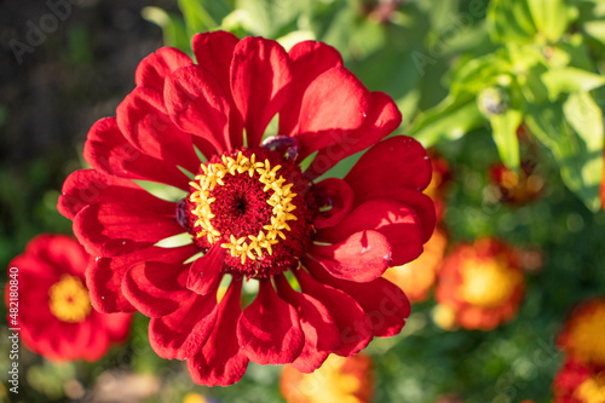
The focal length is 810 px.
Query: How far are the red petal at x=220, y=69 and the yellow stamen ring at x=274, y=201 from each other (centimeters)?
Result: About 3 centimeters.
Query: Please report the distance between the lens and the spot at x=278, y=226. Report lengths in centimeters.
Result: About 19 centimeters.
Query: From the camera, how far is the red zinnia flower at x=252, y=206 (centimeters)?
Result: About 19 centimeters.
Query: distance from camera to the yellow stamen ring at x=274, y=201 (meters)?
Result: About 0.19 meters.
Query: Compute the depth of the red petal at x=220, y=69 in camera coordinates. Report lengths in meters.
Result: About 0.19 meters.
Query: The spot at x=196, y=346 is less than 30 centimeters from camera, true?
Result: Yes.
